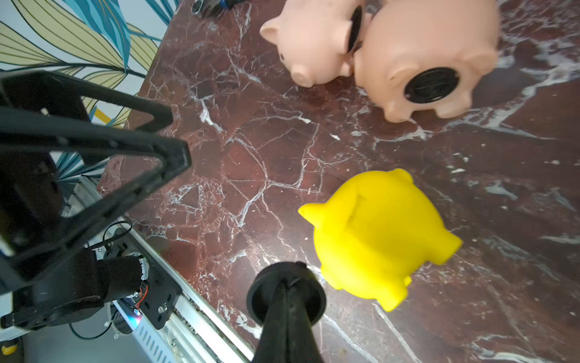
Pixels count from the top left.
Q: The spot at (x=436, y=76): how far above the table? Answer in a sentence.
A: Its height is 72 millimetres.
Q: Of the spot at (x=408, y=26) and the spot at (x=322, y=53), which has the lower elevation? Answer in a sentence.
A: The spot at (x=322, y=53) is lower.
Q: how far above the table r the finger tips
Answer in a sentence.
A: The tips are 182 millimetres up.
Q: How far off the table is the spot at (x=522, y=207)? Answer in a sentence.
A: Its height is 0 millimetres.
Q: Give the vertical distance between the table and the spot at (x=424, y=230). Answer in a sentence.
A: It's 94 millimetres up.
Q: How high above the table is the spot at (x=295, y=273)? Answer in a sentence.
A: Its height is 189 millimetres.
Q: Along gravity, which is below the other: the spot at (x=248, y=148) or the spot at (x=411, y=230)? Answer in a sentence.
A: The spot at (x=248, y=148) is lower.
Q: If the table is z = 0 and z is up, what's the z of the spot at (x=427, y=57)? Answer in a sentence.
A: It's 93 millimetres up.
